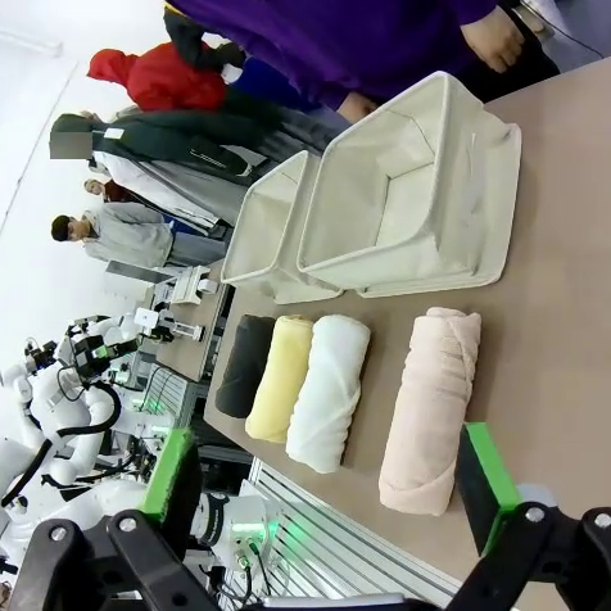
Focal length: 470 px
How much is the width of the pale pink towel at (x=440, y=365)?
2.8 inches
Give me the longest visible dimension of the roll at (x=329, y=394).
8.2 inches
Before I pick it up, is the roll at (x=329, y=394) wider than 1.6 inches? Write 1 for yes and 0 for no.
1
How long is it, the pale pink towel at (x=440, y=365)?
8.3 inches
